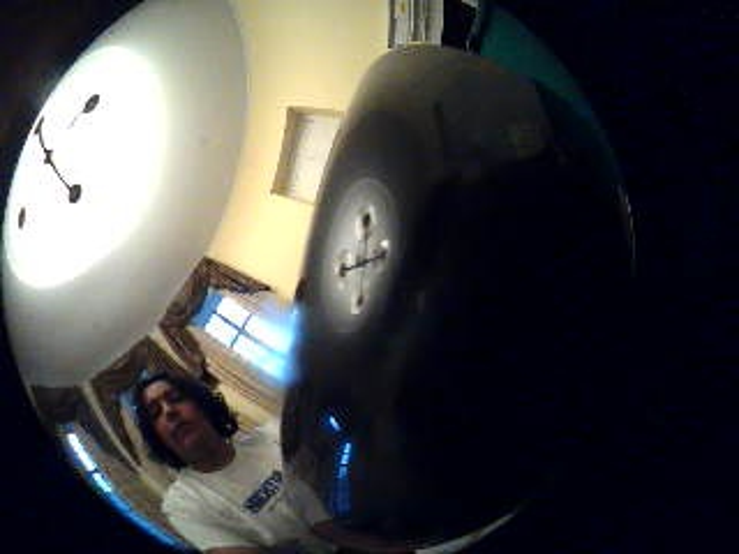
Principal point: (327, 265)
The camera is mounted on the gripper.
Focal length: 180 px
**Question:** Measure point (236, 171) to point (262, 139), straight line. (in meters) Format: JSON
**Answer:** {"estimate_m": 0.75}

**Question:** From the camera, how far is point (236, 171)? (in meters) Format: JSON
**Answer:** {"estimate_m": 2.74}

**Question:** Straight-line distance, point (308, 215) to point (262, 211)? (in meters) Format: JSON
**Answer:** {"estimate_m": 0.79}

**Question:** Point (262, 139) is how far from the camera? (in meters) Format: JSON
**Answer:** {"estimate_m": 2.40}

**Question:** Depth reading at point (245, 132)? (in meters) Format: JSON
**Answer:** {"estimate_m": 2.46}

